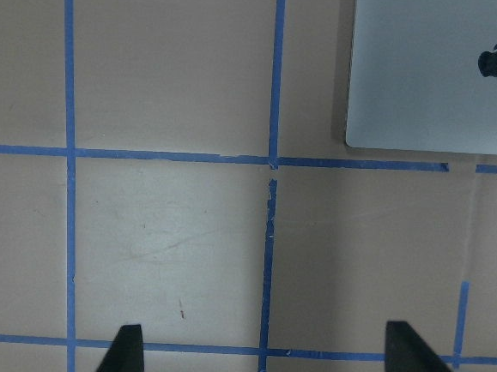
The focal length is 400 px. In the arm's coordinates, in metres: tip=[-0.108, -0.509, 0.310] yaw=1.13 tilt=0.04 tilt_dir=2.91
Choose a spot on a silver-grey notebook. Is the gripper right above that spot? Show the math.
Silver-grey notebook: pixel (426, 68)
Going straight down, the gripper lands at: (245, 216)
Offset right in the image ≈ 0.206 m
Offset up in the image ≈ 0.166 m
Image right, in the arm's axes = (cos(yaw), sin(yaw)) = (cos(1.13), sin(1.13)) = (0.427, 0.904)
Image up, in the arm's axes = (-sin(yaw), cos(yaw)) = (-0.904, 0.427)
Move = offset right · image right + offset up · image up = 0.206 · (0.427, 0.904) + 0.166 · (-0.904, 0.427) = (-0.062, 0.257) m
Target = tip + move = (-0.108, -0.509) + (-0.062, 0.257) = (-0.170, -0.252) m
Length of the move = √((-0.062)² + 0.257²) = 0.264 m
Lined up (within 0.02 m)? 0.264 ≥ 0.02, so no
